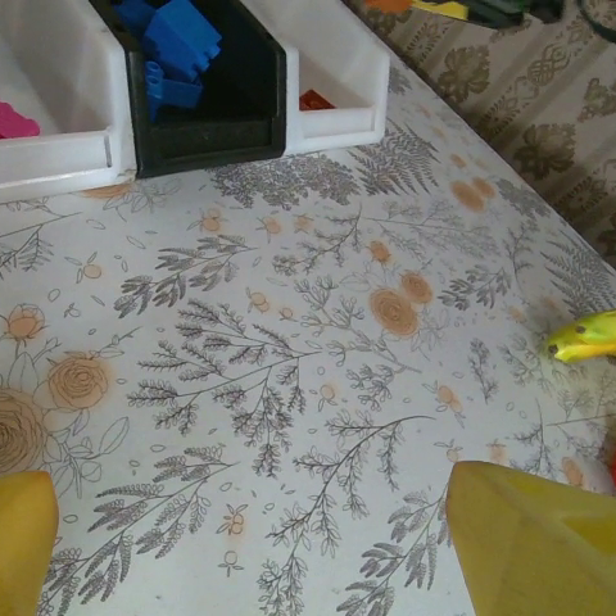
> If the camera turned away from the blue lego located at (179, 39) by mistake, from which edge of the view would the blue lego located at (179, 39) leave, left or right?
left
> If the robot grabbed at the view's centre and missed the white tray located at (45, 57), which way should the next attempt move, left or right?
left
